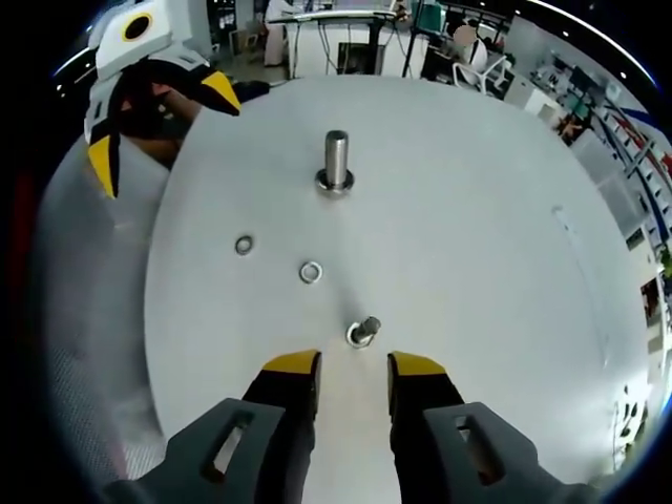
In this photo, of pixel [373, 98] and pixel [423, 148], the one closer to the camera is pixel [423, 148].
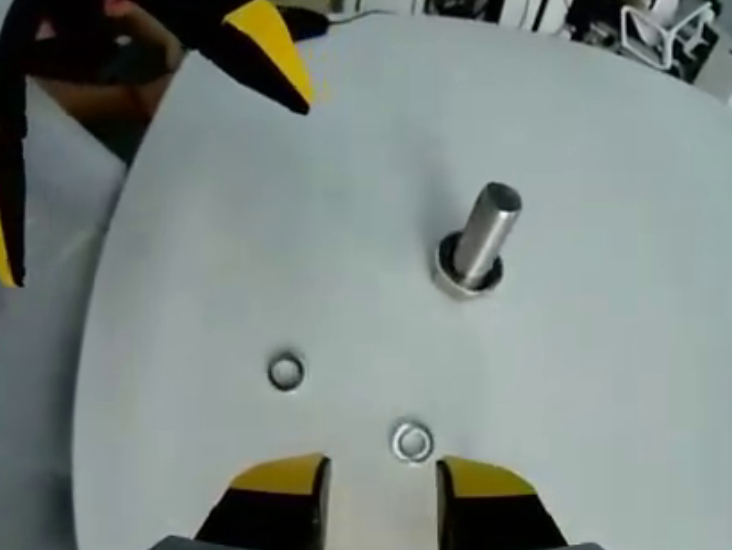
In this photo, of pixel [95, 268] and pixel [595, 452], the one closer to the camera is pixel [595, 452].
